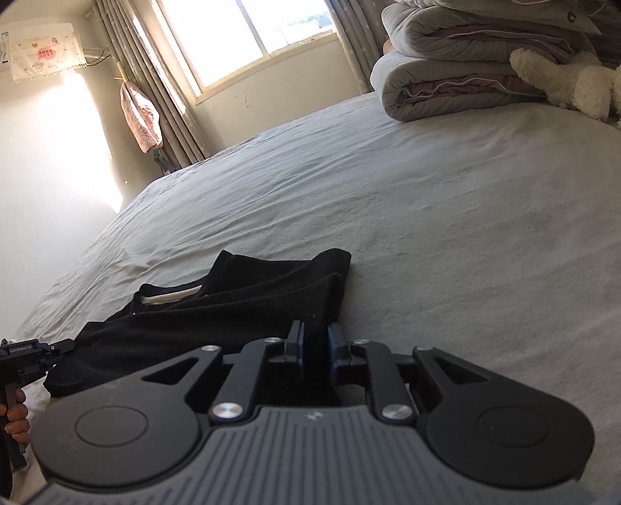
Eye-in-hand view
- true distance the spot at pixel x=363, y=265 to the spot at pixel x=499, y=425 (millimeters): 190
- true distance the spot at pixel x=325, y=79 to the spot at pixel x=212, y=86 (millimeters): 1010
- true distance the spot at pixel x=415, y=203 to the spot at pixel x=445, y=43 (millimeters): 409
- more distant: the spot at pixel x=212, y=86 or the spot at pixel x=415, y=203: spot at pixel x=212, y=86
